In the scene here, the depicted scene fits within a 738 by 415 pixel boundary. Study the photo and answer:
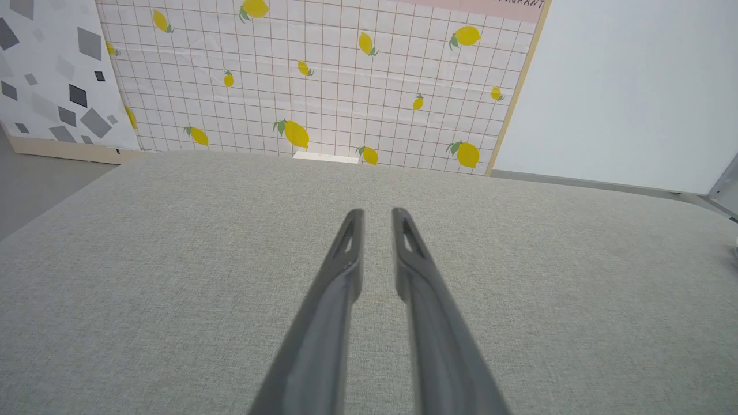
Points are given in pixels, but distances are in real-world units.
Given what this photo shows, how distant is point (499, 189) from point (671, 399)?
0.294 m

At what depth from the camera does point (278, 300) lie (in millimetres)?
225

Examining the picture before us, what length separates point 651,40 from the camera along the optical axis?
89.7 centimetres

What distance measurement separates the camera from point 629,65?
945mm

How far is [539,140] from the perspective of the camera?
3.618 feet

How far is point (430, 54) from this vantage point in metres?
0.796

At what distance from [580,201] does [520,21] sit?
0.586 meters

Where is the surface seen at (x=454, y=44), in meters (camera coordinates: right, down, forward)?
(0.240, -0.430, 0.781)

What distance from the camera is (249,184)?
0.367 meters

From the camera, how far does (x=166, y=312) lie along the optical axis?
20.9 centimetres

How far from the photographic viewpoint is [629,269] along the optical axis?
29.6 cm

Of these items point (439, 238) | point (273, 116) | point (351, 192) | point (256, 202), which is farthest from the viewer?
point (273, 116)

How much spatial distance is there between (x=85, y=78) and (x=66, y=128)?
0.807 ft

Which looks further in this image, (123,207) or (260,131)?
(260,131)

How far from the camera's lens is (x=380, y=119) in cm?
90.1

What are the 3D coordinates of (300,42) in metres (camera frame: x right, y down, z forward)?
(-0.194, -0.439, 0.785)

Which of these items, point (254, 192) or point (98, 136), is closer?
point (254, 192)

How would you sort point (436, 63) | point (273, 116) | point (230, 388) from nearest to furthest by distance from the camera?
point (230, 388)
point (436, 63)
point (273, 116)

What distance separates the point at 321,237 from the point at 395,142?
70.5cm

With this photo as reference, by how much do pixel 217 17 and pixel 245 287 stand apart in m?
0.837

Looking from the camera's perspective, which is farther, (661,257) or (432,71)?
(432,71)

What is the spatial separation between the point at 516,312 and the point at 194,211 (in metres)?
0.339

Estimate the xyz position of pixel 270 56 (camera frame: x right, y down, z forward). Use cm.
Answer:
(-28.5, -41.1, 80.7)
